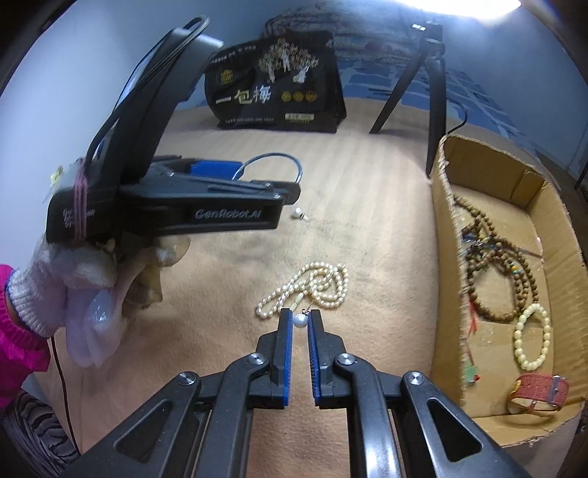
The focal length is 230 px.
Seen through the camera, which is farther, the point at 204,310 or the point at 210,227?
the point at 204,310

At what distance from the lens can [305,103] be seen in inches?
10.95

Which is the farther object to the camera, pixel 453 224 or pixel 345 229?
pixel 345 229

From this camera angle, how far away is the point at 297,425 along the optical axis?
0.12m

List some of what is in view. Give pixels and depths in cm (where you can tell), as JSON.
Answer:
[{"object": "pearl earring", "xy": [298, 321]}, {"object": "red strap", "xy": [538, 391]}, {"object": "pearl necklace", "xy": [312, 285]}, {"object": "pale bead bracelet", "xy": [532, 336]}, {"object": "cardboard box", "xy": [446, 257], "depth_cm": 13.9}]

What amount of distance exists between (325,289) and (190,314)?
11.9 centimetres

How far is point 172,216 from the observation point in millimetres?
87

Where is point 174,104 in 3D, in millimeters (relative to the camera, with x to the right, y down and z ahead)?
(-54, -67, 72)

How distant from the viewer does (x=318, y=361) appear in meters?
0.08

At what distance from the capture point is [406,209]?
0.21 m

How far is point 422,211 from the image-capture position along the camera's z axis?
0.20 m

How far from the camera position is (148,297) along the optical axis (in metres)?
0.13

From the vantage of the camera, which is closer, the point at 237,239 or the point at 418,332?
the point at 418,332

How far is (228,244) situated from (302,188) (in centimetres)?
10.0

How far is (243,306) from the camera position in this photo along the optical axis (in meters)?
0.18

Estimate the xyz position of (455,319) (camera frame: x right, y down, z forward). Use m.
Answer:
(0.088, 0.036, 0.099)

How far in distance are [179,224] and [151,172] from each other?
0.141ft

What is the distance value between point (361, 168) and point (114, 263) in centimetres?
25.7
